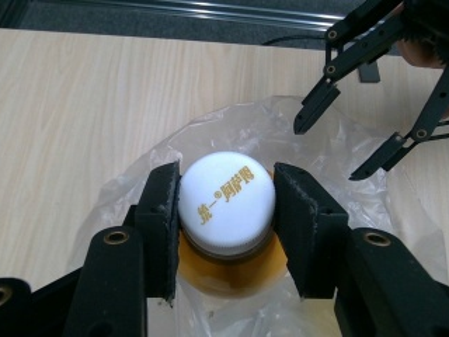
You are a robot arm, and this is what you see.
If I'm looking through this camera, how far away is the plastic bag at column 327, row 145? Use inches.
11.2

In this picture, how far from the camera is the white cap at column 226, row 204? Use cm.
9.4

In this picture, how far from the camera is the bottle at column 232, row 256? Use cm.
9.6

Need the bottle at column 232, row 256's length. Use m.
0.051

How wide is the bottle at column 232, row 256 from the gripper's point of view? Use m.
0.027

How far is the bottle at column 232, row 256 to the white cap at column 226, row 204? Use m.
0.017

